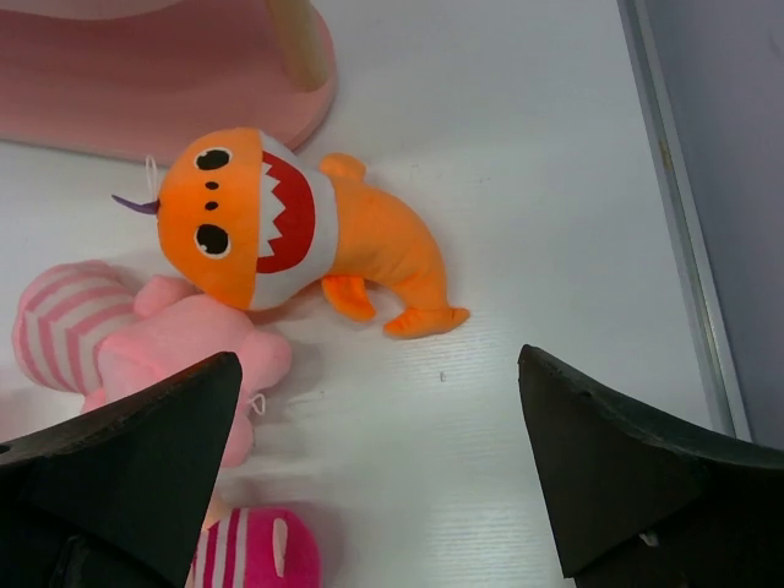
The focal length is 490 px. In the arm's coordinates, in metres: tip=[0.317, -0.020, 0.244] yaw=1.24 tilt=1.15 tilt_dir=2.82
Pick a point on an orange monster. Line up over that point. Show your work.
Orange monster: at (257, 226)
Going straight down, the gripper lands at: (396, 403)
Error right in the picture ≈ -0.081 m
Error up in the picture ≈ 0.100 m
Picture right, in the arm's axes = (cos(yaw), sin(yaw)) = (cos(1.24), sin(1.24)) = (0.325, 0.946)
Picture up, in the arm's axes = (-sin(yaw), cos(yaw)) = (-0.946, 0.325)
Move = error right × picture right + error up × picture up = -0.081 × (0.325, 0.946) + 0.100 × (-0.946, 0.325) = (-0.121, -0.044) m
Target = tip + move = (0.317, -0.020) + (-0.121, -0.044) = (0.196, -0.064) m
Length of the move = √((-0.121)² + (-0.044)²) = 0.129 m
Lined up before moving (within 0.02 m)? 0.129 ≥ 0.02, so no
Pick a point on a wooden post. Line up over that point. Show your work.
Wooden post: at (292, 17)
Going straight down, the gripper lands at: (396, 403)
Error right in the picture ≈ -0.064 m
Error up in the picture ≈ 0.241 m
Picture right, in the arm's axes = (cos(yaw), sin(yaw)) = (cos(1.24), sin(1.24)) = (0.325, 0.946)
Picture up, in the arm's axes = (-sin(yaw), cos(yaw)) = (-0.946, 0.325)
Move = error right × picture right + error up × picture up = -0.064 × (0.325, 0.946) + 0.241 × (-0.946, 0.325) = (-0.249, 0.018) m
Target = tip + move = (0.317, -0.020) + (-0.249, 0.018) = (0.068, -0.002) m
Length of the move = √((-0.249)² + 0.018²) = 0.250 m
Lined up before moving (within 0.02 m)? 0.250 ≥ 0.02, so no
